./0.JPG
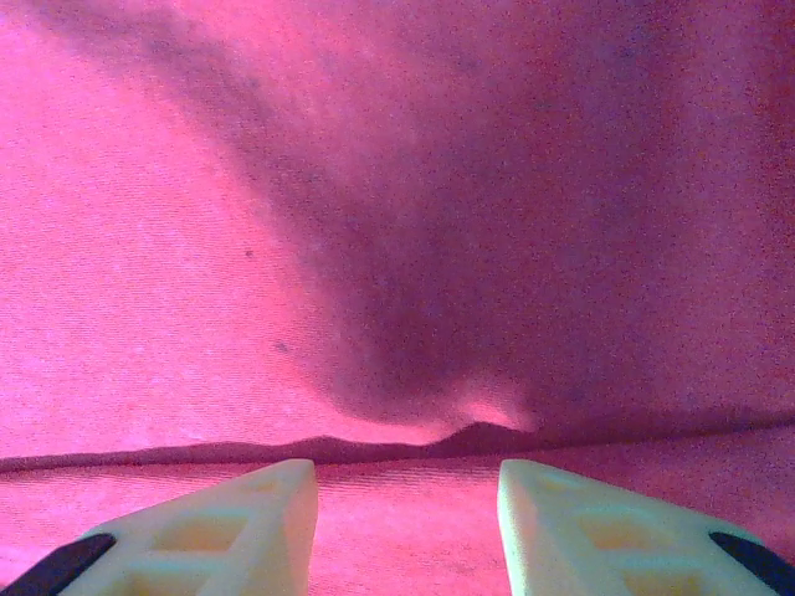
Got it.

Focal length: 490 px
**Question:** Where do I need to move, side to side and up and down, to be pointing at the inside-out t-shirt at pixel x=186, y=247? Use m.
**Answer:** left 0.049 and up 0.035

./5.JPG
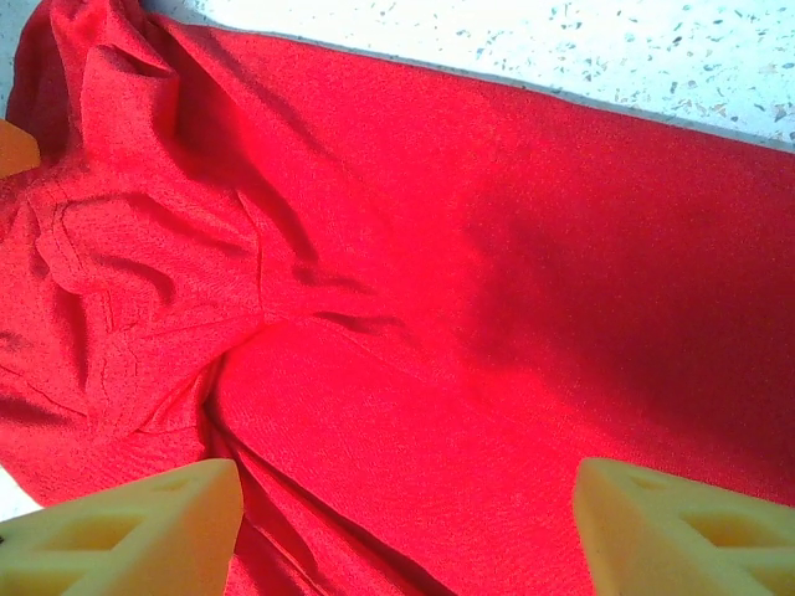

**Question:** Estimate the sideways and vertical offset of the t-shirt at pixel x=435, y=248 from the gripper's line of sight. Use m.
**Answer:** right 0.011 and up 0.014

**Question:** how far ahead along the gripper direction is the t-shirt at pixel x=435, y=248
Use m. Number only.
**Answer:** 0.093

